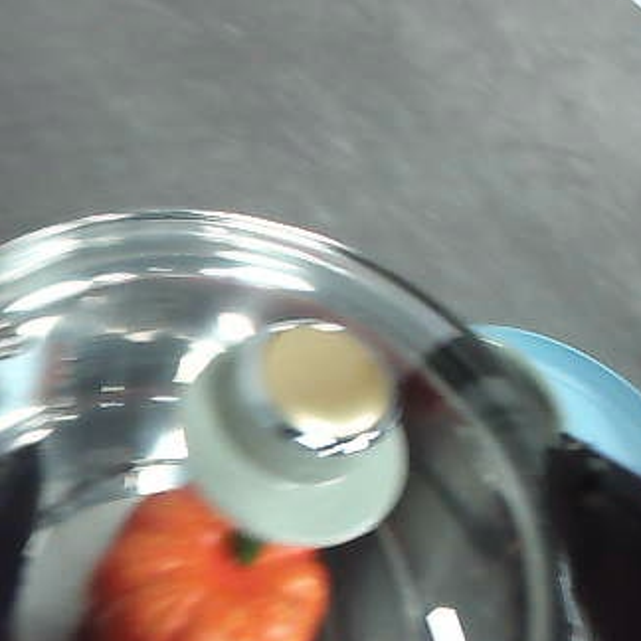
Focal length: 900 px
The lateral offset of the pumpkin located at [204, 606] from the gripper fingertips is 28 millimeters to the left.
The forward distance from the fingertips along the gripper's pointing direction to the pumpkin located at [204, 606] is 106 millimeters.
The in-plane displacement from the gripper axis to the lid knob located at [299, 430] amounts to 1 millimeter to the right and 44 millimeters down.
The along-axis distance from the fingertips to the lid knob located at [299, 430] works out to 89 millimeters.
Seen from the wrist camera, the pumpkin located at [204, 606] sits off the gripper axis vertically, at 114 millimeters down.
